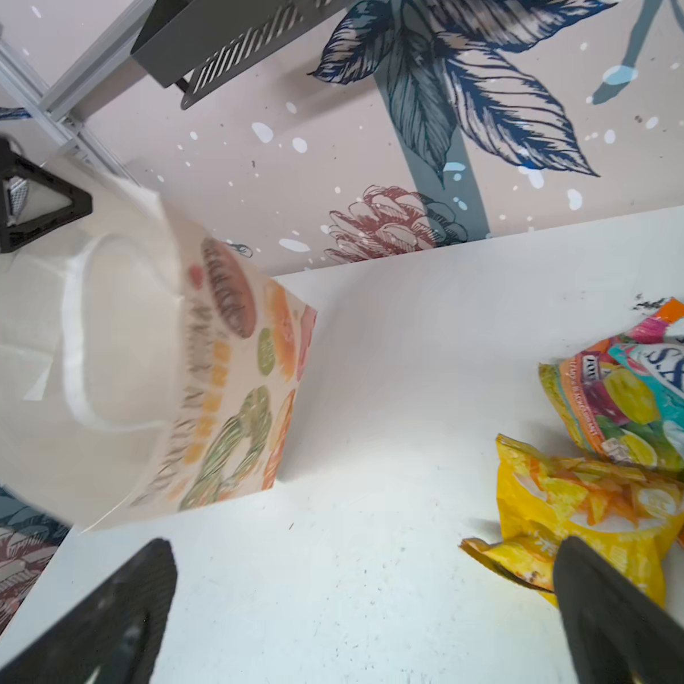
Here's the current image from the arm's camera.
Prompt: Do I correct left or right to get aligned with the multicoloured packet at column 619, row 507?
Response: Right.

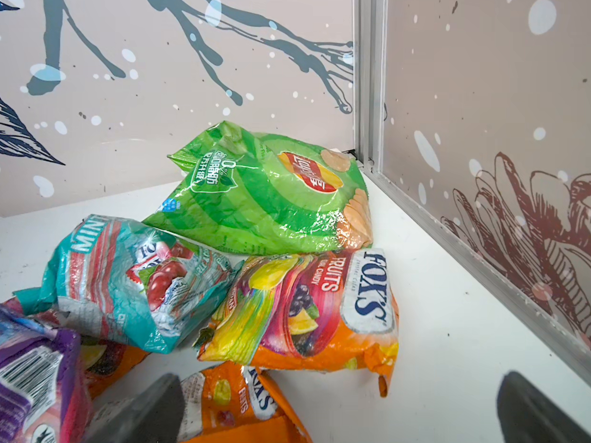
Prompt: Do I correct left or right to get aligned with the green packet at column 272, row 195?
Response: Left.

